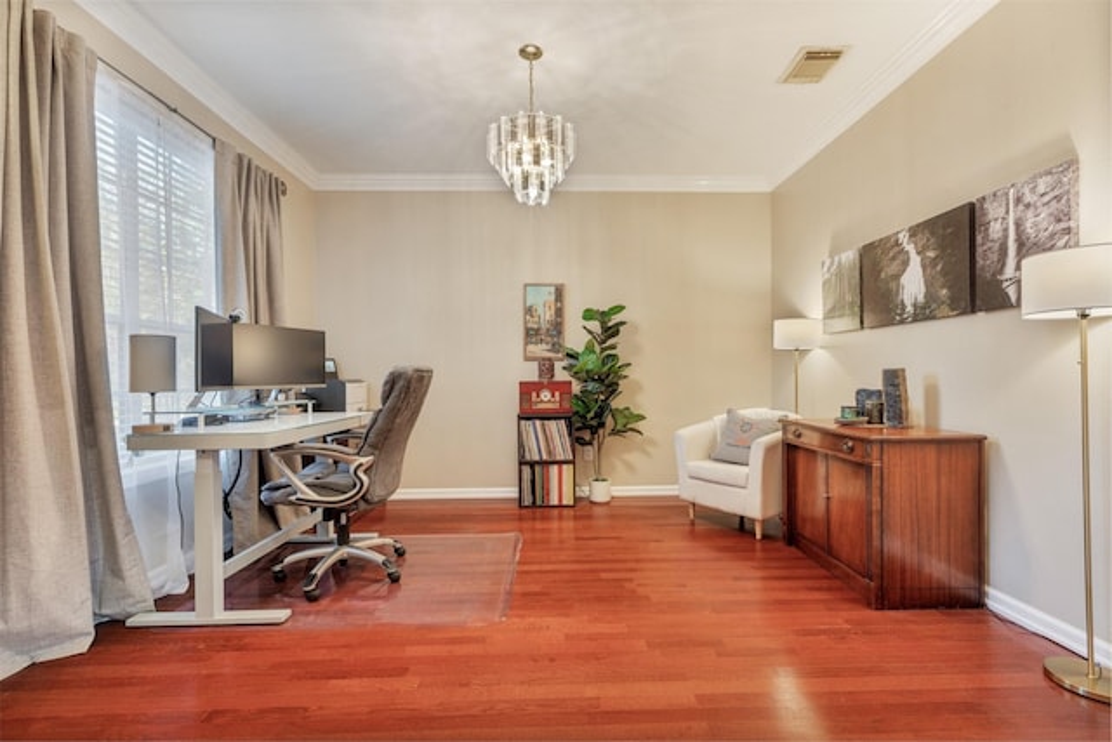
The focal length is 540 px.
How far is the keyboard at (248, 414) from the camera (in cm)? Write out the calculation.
Edges: (226, 415), (275, 413)
True size ≈ 24.1 cm
Size in pixels = √((275 - 226)² + (415 - 413)²) = 49 px
Distance = focal length · true size / size in pixels = 540 · 24.1 / 49 = 265.6 cm
